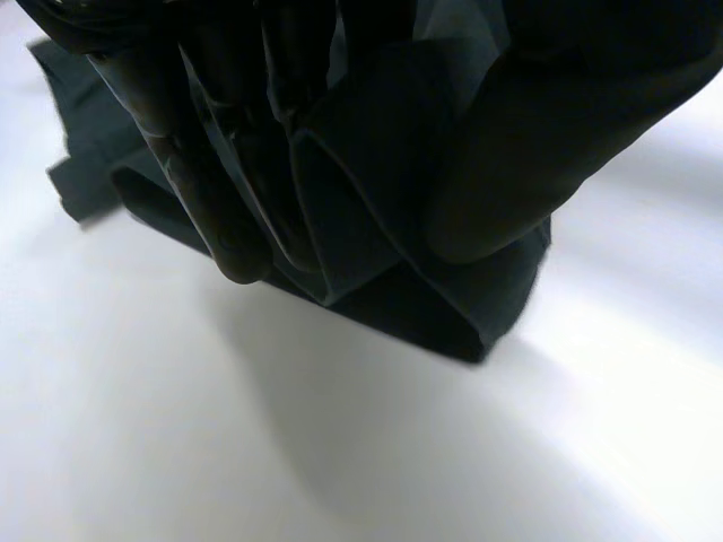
Does pixel (594, 474) lie farther from the camera than pixel (676, 282)?
nope
Does pixel (647, 399) lie farther from the camera than pixel (653, 206)?
nope
At what distance from the camera does pixel (583, 407) appear (cm)? Leave out the unit.
21.1
how far pixel (594, 474) from pixel (647, 399)
Report lengths in cm. Leave out the unit.
4.7
Range to pixel (602, 435) (cm)? Leave out the unit.
20.4
Roughly how far is pixel (194, 451) from pixel (676, 282) in the actual scene (cm)? Leave out the unit.
26.7
is pixel (194, 451) further away than 13 centimeters from cam
yep
